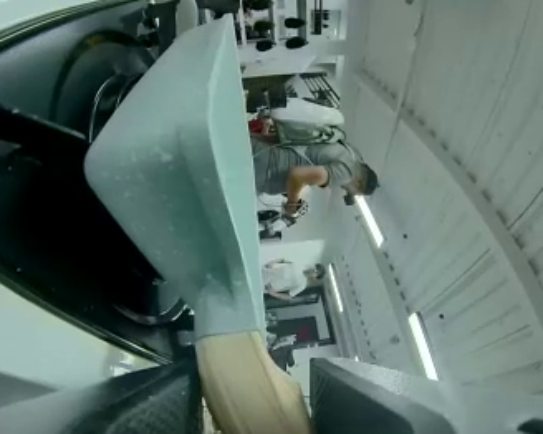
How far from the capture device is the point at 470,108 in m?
1.809

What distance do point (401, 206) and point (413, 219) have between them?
0.297 meters

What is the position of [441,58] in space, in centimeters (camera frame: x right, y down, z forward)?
(163.0, -154.2, 199.8)

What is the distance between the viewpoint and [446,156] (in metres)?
2.166

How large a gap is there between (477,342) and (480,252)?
0.856 meters

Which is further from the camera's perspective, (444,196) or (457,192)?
(444,196)

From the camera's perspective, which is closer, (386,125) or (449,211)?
(449,211)

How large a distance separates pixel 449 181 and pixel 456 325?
1470mm

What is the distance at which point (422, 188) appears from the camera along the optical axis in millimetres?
2668

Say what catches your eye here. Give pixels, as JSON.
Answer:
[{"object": "pan", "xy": [194, 154]}, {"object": "handle", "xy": [260, 419]}]

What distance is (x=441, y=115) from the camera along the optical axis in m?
2.198

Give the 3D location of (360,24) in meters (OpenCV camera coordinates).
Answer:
(1.262, -2.723, 3.035)

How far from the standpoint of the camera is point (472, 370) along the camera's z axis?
6.038 feet

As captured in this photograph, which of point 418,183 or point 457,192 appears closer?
point 457,192

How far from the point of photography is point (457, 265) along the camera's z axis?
2177 millimetres

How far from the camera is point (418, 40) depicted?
221.8cm

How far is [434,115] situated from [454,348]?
243.2 cm

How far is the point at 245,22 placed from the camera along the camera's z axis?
98.38 inches
